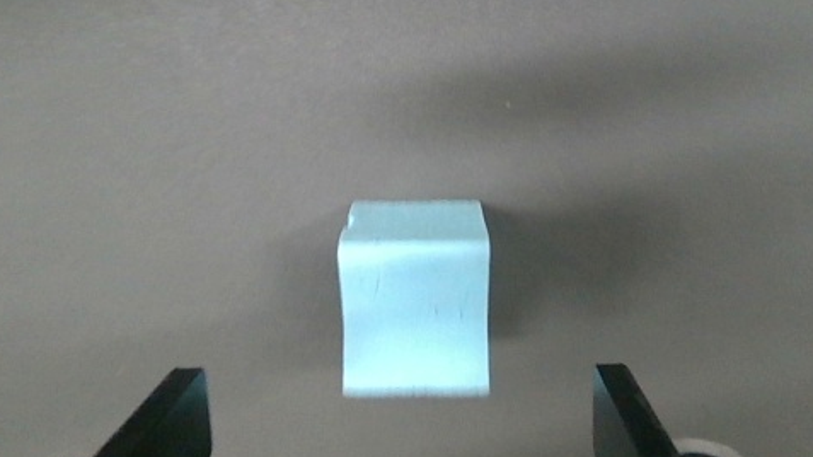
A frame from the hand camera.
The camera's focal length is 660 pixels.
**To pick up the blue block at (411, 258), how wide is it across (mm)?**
About 54 mm.

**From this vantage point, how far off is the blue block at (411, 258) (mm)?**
Close to 242 mm.

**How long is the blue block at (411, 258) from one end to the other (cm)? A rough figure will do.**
Somewhere around 8 cm.

